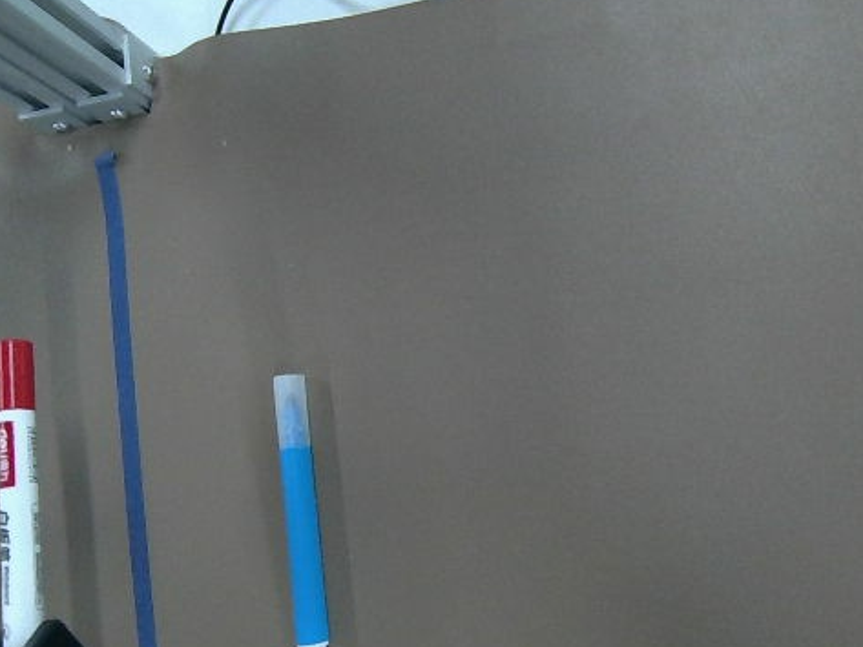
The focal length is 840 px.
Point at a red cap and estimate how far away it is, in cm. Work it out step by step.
Position in the image: (13, 354)
Edges: (15, 339), (15, 407)
Apparent size = 407 - 339 = 68 px
Real size ≈ 2.9 cm
Distance from the camera = focal length * real size / apparent size = 840 * 2.9 / 68 = 35.8 cm
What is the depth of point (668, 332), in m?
0.380
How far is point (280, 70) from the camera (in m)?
0.424
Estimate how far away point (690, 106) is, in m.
0.384
